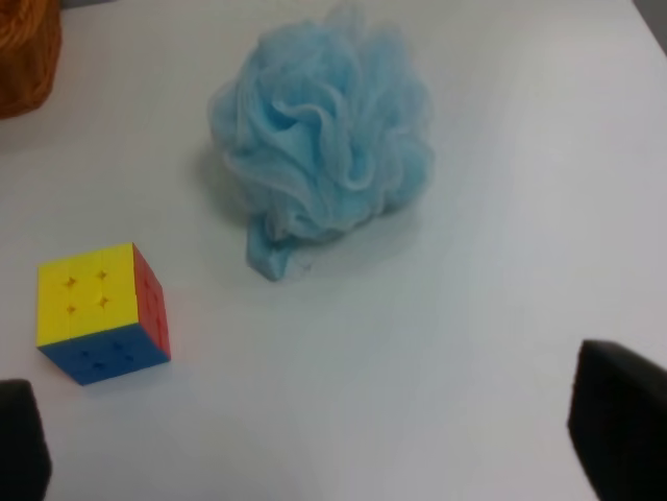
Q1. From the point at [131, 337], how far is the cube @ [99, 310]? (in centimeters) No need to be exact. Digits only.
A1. 2

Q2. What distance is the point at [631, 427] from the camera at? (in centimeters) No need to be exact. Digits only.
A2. 10

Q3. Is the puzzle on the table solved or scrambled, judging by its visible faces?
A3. Solved

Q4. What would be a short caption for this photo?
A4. Bath pouf and puzzle cube on a white table

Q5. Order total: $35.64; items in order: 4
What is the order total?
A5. The order total is $35.64.

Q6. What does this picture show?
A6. A light blue mesh bath pouf and a puzzle cube sit on a white surface, with part of a brown wicker basket in the corner and dark gripper tips at the edges.

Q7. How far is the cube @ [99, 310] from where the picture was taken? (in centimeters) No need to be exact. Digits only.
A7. 29

